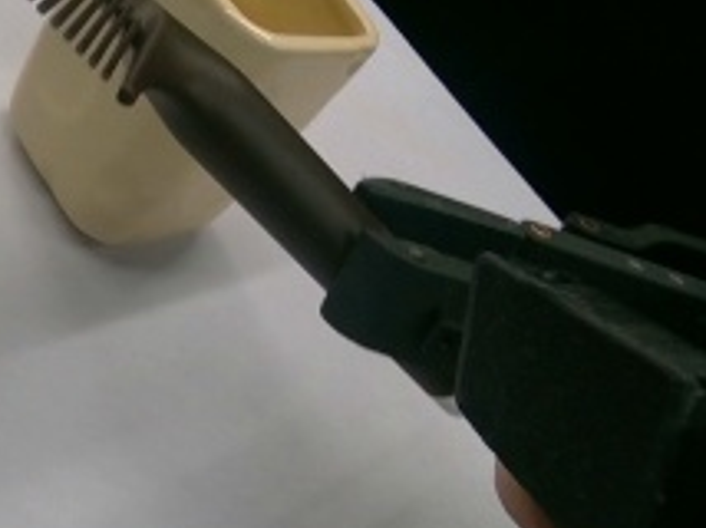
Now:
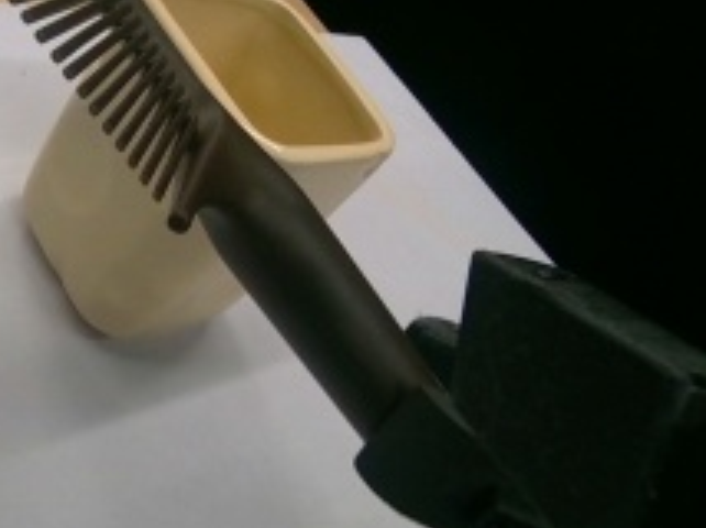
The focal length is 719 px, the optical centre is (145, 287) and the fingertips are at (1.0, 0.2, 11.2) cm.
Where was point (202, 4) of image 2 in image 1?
out of view
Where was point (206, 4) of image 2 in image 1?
out of view
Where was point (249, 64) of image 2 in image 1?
out of view
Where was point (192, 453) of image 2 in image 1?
[185, 355]
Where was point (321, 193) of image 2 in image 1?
[304, 84]
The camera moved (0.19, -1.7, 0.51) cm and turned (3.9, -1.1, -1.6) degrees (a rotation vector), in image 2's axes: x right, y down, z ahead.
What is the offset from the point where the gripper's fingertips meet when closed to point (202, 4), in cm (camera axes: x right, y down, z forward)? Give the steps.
Same point in image 1: out of view, so can't triangulate
Estimated depth ≈ 25.4 cm
Right of the camera = (x − centre x) × depth ÷ focal length = (202 − 145) × 25.4 ÷ 719 = 2.0 cm
Down from the camera = (y − centre y) × depth ÷ focal length = (4 − 287) × 25.4 ÷ 719 = -10.0 cm
From the fingertips = (right, down, depth) − fingertips = (2.0, -10.0, 25.4) − (1.0, 0.2, 11.2) = (1.0, -10.2, 14.2) cm
Is that point where the fingertips would close? no
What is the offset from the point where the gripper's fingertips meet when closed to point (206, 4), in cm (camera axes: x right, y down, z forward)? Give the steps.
Same point in image 1: out of view, so can't triangulate
Estimated depth ≈ 25.5 cm
Right of the camera = (x − centre x) × depth ÷ focal length = (206 − 145) × 25.5 ÷ 719 = 2.2 cm
Down from the camera = (y − centre y) × depth ÷ focal length = (4 − 287) × 25.5 ÷ 719 = -10.0 cm
From the fingertips = (right, down, depth) − fingertips = (2.2, -10.0, 25.5) − (1.0, 0.2, 11.2) = (1.2, -10.2, 14.3) cm
Is that point where the fingertips would close? no
